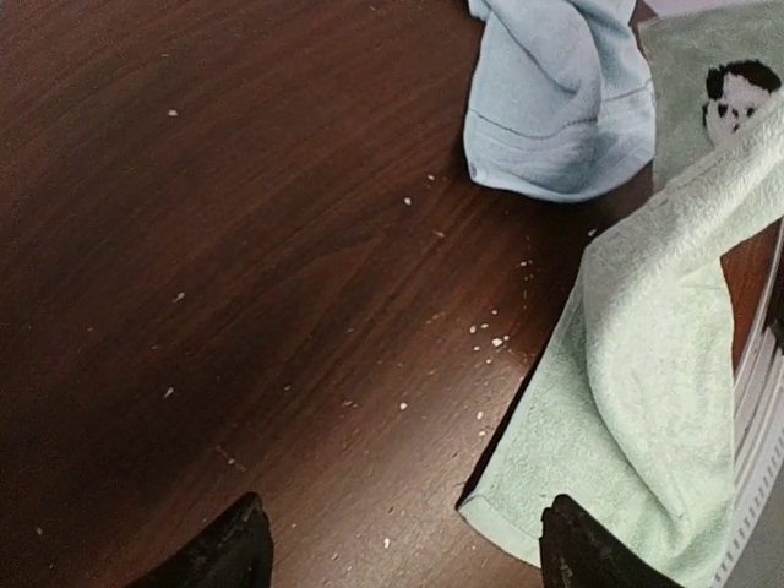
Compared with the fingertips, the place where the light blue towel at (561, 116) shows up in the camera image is higher.
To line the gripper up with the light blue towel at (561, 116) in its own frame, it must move 10.2 centimeters up.
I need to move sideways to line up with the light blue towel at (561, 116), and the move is 10.1 centimeters to the right.
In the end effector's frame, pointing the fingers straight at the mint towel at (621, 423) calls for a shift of 12.5 centimeters to the right and 6.1 centimeters down.
